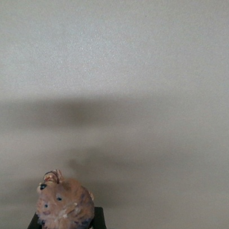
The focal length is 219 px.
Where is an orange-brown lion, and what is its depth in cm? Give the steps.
Pixel: (65, 208)
Opposite edges: (38, 220), (92, 220)
Size in the image = 92 − 38 = 54 px
Real size ≈ 3.1 cm
Distance = focal length × real size ÷ size in the image = 219 × 3.1 ÷ 54 = 12.6 cm
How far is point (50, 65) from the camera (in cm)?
20.2
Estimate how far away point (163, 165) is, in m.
0.230
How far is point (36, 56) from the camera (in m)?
0.200
